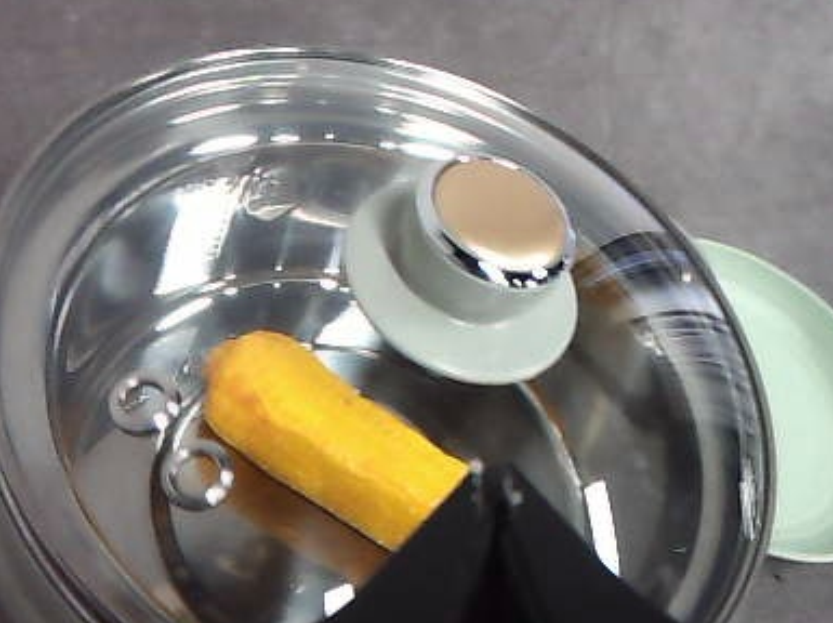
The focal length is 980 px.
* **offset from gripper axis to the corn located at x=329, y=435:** 6 cm to the left, 9 cm down
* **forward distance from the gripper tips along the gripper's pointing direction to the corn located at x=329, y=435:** 18 cm
